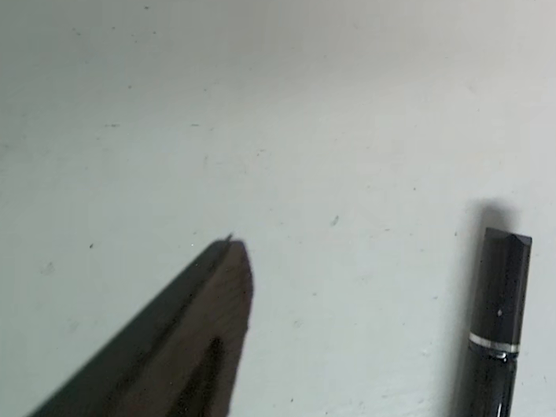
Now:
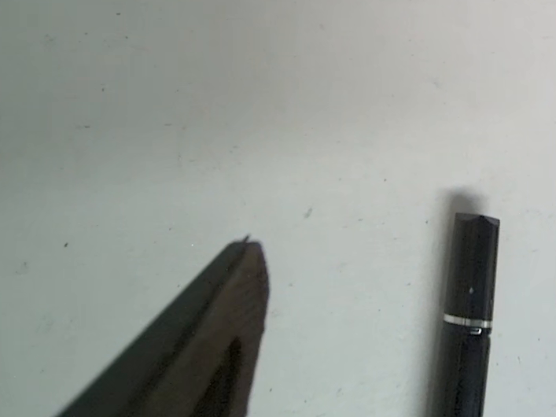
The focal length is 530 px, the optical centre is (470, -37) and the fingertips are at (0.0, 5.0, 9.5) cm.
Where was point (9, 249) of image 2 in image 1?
[36, 248]
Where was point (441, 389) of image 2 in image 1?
[464, 407]
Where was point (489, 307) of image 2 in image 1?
[517, 329]
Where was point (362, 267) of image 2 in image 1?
[388, 278]
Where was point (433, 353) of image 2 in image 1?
[458, 370]
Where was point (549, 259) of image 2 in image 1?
out of view
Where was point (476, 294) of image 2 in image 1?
[504, 316]
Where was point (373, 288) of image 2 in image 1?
[399, 301]
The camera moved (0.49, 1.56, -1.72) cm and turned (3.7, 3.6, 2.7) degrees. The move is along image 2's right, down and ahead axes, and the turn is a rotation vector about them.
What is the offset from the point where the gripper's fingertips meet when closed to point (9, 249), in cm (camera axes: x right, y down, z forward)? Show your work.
Same point in image 1: (36, 248)
Lens distortion: small
Corrected for the turn = (36, 248) rotated by (-3.7, -3.6, -2.7) degrees = (-26, 335)
Shift in y = 335 − 249 = 86 px
Pixels from centre = 335 − (-37) = 372 px
Depth = (focal length × move down − pixels from centre × move ahead) / shift = (530 × 1.56 − 372 × (-1.72)) / 86 = (826.8 − (-639.84)) / 86 = 1466.64 / 86 = 17.1 cm
Right of the camera ≈ -14.9 cm
Down from the camera ≈ 8.7 cm
Offset = (right, down, depth) − fingertips = (-14.9, 8.7, 17.1) − (0.0, 5.0, 9.5) = (-14.9, 3.7, 7.6) cm
Between the fingers? no
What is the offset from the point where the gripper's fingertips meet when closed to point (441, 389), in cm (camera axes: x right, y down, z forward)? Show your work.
Same point in image 1: (464, 407)
Lens distortion: small
Corrected for the turn = (464, 407) rotated by (-3.7, -3.6, -2.7) degrees = (452, 470)
Shift in y = 470 − 389 = 81 px
Pixels from centre = 470 − (-37) = 507 px
Depth = (focal length × move down − pixels from centre × move ahead) / shift = (530 × 1.56 − 507 × (-1.72)) / 81 = (826.8 − (-872.04)) / 81 = 1698.84 / 81 = 21.0 cm
Right of the camera ≈ -1.1 cm
Down from the camera ≈ 15.8 cm
Offset = (right, down, depth) − fingertips = (-1.1, 15.8, 21.0) − (0.0, 5.0, 9.5) = (-1.1, 10.8, 11.5) cm
Between the fingers? no
